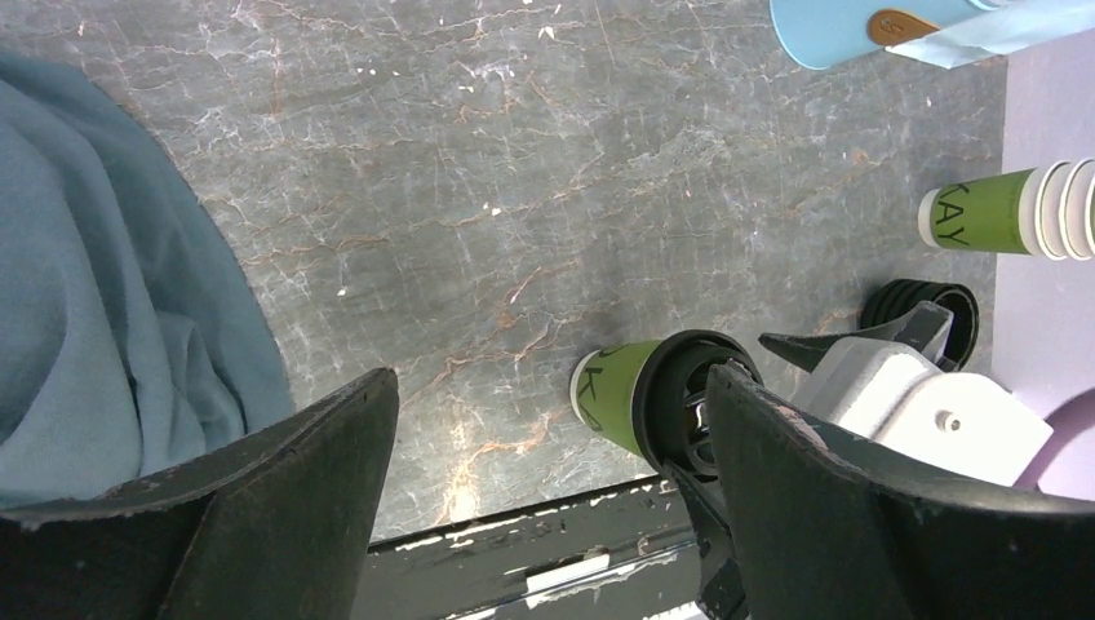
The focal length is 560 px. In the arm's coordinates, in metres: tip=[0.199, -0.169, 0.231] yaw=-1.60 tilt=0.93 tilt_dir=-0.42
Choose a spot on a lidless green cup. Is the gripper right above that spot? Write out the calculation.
Lidless green cup: at (637, 381)
Where the gripper would land: (391, 326)
Gap right in the image ~ 0.112 m
Gap up in the image ~ -0.028 m
Image right, in the arm's axes = (cos(yaw), sin(yaw)) = (cos(-1.60), sin(-1.60)) = (-0.029, -1.000)
Image up, in the arm's axes = (-sin(yaw), cos(yaw)) = (1.000, -0.029)
Move = gap right * image right + gap up * image up = 0.112 * (-0.029, -1.000) + (-0.028) * (1.000, -0.029) = (-0.031, -0.111) m
New position = tip + move = (0.199, -0.169) + (-0.031, -0.111) = (0.168, -0.280) m
Distance to move = sqrt((-0.031)**2 + (-0.111)**2) = 0.115 m
Lined up (within 0.02 m)? 0.115 >= 0.02, so no
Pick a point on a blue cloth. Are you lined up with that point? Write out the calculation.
Blue cloth: at (142, 373)
Where the gripper would land: (391, 326)
Gap right in the image ~ -0.114 m
Gap up in the image ~ -0.008 m
Image right, in the arm's axes = (cos(yaw), sin(yaw)) = (cos(-1.60), sin(-1.60)) = (-0.029, -1.000)
Image up, in the arm's axes = (-sin(yaw), cos(yaw)) = (1.000, -0.029)
Move = gap right * image right + gap up * image up = -0.114 * (-0.029, -1.000) + (-0.008) * (1.000, -0.029) = (-0.005, 0.114) m
New position = tip + move = (0.199, -0.169) + (-0.005, 0.114) = (0.194, -0.055) m
Distance to move = sqrt((-0.005)**2 + 0.114**2) = 0.114 m
Lined up (within 0.02 m)? 0.114 >= 0.02, so no
